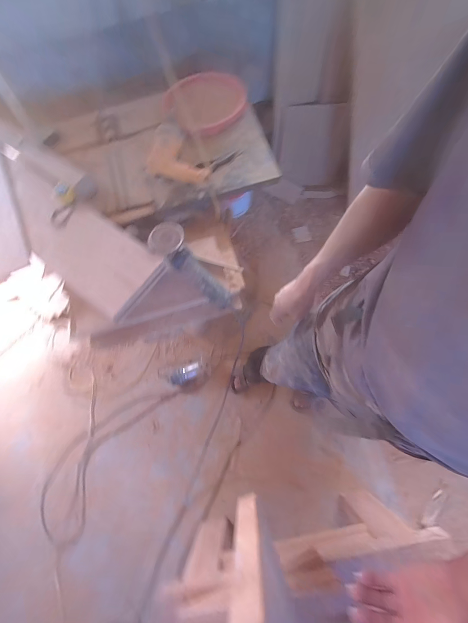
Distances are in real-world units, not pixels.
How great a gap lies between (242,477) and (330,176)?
1.741 m

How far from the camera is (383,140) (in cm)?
24.8

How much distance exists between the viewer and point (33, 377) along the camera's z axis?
1321 mm

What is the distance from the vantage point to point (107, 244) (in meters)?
0.688

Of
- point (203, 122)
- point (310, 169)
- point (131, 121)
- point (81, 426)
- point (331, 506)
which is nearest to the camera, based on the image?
point (203, 122)

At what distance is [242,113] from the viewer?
0.851m

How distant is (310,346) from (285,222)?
1.264m

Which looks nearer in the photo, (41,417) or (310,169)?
(41,417)

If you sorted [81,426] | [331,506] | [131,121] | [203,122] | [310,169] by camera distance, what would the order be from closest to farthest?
[203,122], [131,121], [331,506], [81,426], [310,169]

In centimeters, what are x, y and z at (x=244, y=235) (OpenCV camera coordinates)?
(6.4, -45.3, 148.5)

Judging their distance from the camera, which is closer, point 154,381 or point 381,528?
point 381,528

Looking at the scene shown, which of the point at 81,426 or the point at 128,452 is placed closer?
the point at 128,452

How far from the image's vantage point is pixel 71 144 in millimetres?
926

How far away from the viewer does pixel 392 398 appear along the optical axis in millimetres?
293

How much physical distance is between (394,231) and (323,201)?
53.54 inches

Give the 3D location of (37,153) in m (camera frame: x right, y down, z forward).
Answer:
(-0.613, -0.494, 0.776)

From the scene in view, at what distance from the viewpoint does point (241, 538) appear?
1.528 ft

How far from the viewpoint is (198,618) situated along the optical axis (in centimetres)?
59.0

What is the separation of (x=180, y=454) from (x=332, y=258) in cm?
114.1

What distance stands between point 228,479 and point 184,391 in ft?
1.467

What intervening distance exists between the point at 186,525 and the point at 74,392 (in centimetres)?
84.8

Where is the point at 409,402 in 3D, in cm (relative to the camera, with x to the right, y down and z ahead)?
(19.4, 10.1, 27.5)

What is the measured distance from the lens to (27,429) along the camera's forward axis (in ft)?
4.298
